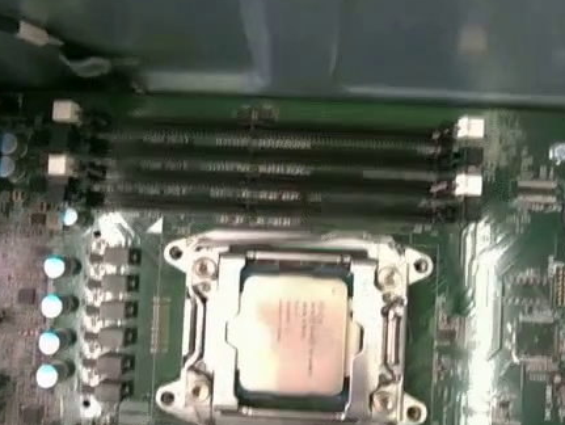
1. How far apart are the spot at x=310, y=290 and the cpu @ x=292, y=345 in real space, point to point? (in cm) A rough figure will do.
approx. 2 cm
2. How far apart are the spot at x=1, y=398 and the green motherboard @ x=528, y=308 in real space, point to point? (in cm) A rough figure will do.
approx. 21 cm
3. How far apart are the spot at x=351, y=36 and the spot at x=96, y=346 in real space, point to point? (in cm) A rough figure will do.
approx. 14 cm
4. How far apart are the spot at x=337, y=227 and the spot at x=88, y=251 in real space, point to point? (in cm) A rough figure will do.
approx. 10 cm
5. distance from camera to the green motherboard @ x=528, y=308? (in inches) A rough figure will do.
approx. 8 in
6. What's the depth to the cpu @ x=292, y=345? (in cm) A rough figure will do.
approx. 19 cm
